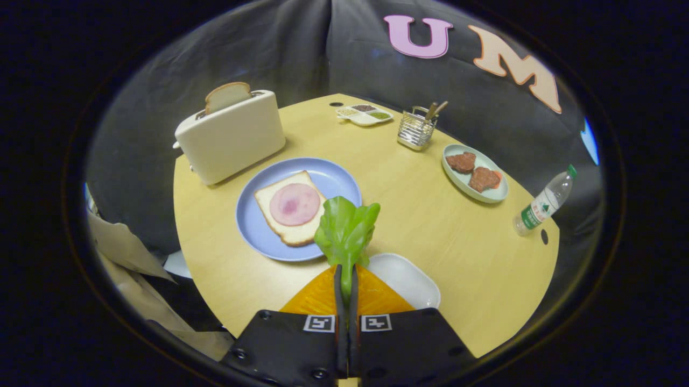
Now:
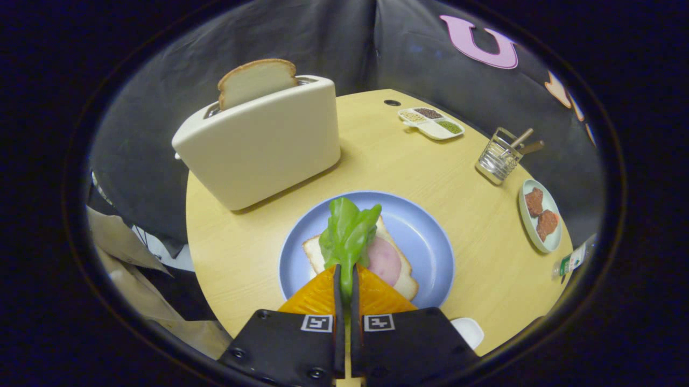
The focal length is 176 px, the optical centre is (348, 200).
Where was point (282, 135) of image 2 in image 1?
[243, 129]
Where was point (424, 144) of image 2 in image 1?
[354, 130]
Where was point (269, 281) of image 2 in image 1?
[234, 228]
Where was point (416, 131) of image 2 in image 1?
[349, 122]
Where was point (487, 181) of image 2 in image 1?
[408, 149]
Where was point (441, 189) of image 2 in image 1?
[363, 158]
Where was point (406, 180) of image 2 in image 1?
[334, 155]
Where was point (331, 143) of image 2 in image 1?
[276, 134]
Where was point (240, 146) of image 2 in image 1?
[219, 136]
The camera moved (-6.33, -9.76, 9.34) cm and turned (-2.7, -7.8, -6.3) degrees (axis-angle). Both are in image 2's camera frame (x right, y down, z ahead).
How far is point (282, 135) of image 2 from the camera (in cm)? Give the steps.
Match in image 1: (243, 129)
Lens distortion: too large to triangulate
Depth ≈ 18.4 cm
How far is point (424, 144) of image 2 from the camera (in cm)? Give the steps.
Match in image 1: (354, 130)
Lens distortion: too large to triangulate
Depth ≈ 34.3 cm
